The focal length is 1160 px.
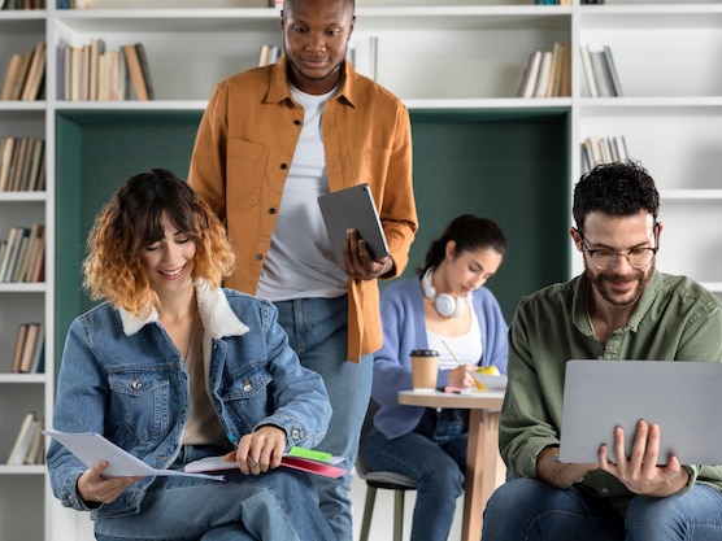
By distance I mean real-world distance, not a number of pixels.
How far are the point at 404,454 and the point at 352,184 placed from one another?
3.82 feet

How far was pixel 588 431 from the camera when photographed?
5.54 feet

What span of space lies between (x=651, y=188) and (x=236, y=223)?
943mm

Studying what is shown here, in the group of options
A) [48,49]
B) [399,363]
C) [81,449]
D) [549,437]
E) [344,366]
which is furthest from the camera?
[48,49]

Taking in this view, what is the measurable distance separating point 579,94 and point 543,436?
2.68 meters

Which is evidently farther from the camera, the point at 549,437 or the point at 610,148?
the point at 610,148

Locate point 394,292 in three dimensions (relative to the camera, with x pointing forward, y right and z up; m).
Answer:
(3.63, 0.10, -0.07)

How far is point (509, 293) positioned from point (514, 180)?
46 centimetres

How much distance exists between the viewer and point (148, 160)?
4694 mm

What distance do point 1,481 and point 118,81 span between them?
1.70 metres

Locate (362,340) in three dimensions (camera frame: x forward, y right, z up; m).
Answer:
(2.48, 0.00, -0.15)

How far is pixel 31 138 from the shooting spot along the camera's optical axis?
15.1 feet

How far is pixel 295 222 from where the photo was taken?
8.24ft

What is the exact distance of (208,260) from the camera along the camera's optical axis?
1.96 meters

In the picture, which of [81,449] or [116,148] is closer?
[81,449]

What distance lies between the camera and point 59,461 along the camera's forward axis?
179cm

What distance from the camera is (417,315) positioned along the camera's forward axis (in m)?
3.60

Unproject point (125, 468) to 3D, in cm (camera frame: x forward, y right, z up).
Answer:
(163, -33, -28)

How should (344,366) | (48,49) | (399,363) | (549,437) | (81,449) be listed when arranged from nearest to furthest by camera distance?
1. (81,449)
2. (549,437)
3. (344,366)
4. (399,363)
5. (48,49)

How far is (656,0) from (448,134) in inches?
39.3

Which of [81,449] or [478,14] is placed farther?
[478,14]

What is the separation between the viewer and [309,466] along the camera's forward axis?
176 centimetres

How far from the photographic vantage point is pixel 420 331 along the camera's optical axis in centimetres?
359
